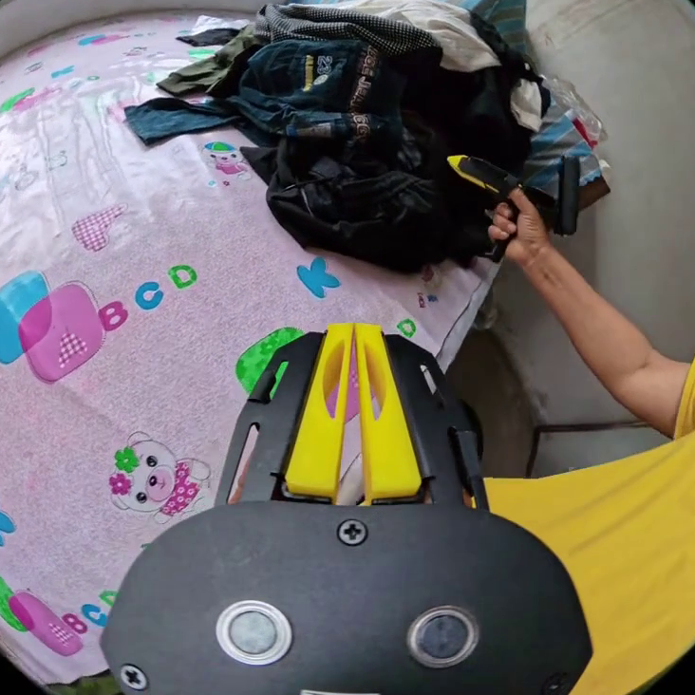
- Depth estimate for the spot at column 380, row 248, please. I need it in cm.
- 55.2 cm.
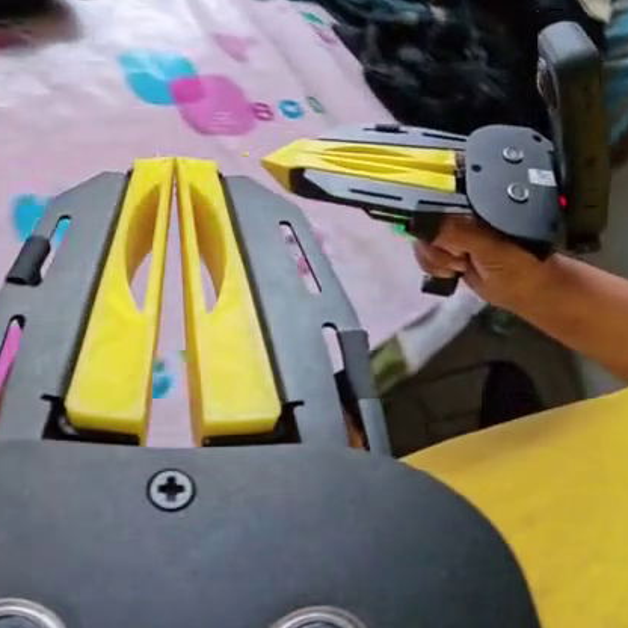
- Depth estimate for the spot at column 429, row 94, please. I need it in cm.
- 94.7 cm.
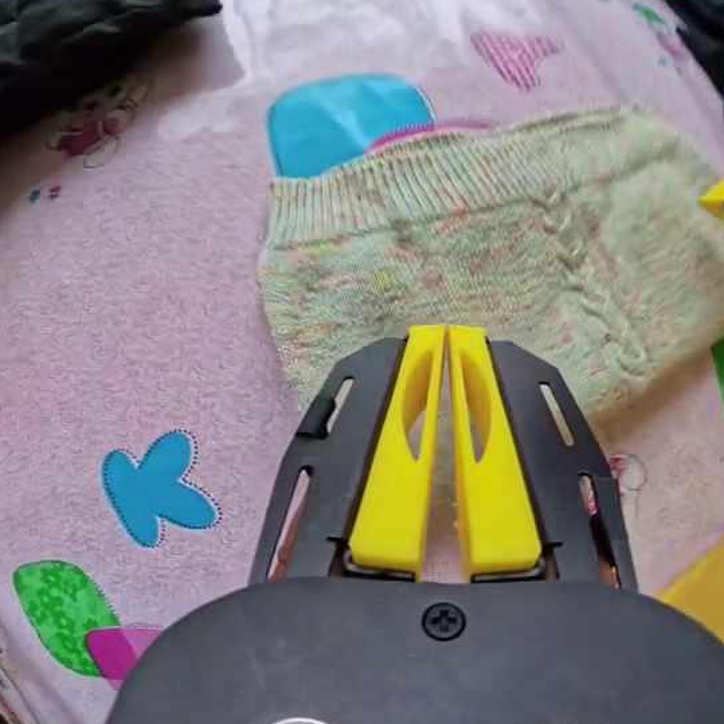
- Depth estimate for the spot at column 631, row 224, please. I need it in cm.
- 25.0 cm.
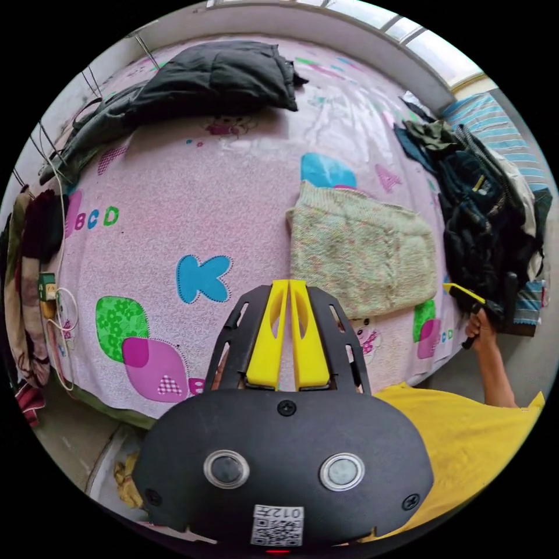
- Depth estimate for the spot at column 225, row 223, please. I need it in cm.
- 26.9 cm.
